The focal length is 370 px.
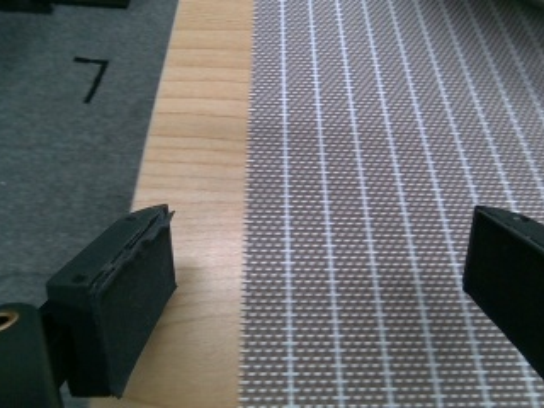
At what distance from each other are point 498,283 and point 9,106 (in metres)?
1.209

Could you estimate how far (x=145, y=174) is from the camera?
0.407ft

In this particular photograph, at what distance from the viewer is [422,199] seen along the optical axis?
0.397 ft

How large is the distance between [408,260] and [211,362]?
64mm

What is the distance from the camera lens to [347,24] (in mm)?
162

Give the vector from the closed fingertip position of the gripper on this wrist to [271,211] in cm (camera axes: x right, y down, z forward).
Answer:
(-1.5, -0.5, 0.5)

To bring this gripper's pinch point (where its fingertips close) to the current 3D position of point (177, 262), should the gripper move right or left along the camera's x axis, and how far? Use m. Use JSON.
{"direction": "left", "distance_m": 0.042}

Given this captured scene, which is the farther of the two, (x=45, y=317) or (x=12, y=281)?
(x=12, y=281)

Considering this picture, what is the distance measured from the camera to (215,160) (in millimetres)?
127

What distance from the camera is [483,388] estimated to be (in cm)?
9.4

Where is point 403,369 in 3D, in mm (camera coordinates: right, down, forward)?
(35, 44, 96)

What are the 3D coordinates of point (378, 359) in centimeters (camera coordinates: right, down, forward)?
(2.8, 4.2, 9.7)

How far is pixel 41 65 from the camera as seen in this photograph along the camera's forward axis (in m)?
1.067

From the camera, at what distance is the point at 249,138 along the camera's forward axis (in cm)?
13.1

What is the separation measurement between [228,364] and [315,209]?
0.171 feet

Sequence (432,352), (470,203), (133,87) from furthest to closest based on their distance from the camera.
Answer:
(133,87) → (470,203) → (432,352)

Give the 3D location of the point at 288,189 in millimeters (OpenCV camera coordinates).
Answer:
(5, -5, 122)

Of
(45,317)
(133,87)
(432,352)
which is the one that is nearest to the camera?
(45,317)

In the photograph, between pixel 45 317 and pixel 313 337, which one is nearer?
pixel 45 317

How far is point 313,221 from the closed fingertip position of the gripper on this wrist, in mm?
4

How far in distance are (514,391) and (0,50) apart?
4.589 ft

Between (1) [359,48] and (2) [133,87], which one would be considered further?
(2) [133,87]

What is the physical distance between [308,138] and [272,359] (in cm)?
7.4

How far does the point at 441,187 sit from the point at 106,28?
1.286 m

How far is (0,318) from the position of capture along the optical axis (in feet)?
0.206

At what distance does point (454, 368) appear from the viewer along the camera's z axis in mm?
96

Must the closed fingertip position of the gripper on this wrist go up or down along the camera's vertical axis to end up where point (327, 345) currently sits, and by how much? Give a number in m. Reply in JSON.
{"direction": "down", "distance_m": 0.031}
